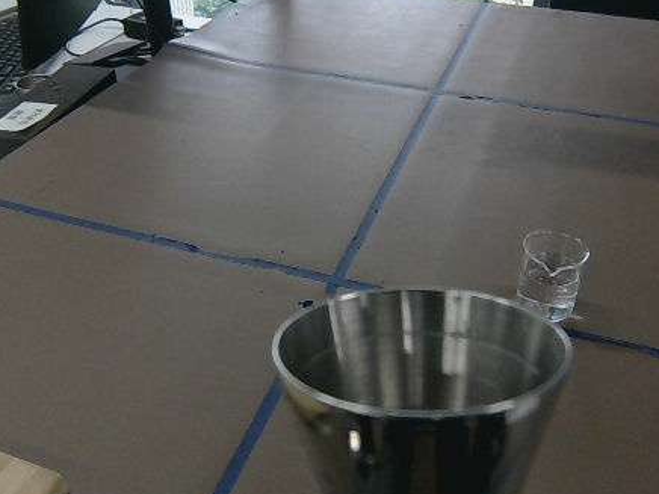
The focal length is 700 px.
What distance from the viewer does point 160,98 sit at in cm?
88.1

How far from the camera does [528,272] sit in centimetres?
55.0

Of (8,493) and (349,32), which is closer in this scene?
(8,493)

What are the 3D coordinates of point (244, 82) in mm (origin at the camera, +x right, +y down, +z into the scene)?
(-113, -217, 921)

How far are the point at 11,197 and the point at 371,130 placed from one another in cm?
38.7

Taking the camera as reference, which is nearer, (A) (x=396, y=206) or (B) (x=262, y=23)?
(A) (x=396, y=206)

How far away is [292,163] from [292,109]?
5.12 inches

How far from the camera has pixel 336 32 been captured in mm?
1075

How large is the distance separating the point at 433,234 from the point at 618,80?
0.462 metres

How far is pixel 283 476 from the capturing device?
1.473 ft

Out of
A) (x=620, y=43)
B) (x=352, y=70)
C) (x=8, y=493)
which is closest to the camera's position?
(x=8, y=493)

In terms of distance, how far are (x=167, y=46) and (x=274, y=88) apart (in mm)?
217

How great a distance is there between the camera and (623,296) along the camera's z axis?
0.581 meters

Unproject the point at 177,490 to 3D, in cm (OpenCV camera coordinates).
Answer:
(-9.2, 14.8, 44.3)

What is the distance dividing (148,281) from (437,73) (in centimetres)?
53.2

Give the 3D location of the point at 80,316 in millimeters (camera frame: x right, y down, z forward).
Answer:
(-195, 54, 566)

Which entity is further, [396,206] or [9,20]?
[9,20]

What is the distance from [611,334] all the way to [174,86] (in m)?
0.618

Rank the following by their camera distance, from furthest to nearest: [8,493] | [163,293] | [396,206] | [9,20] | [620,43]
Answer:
[9,20], [620,43], [396,206], [163,293], [8,493]

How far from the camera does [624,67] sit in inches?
38.23

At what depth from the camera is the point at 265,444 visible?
18.44 inches

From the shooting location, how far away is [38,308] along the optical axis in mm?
573

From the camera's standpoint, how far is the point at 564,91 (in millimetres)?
905
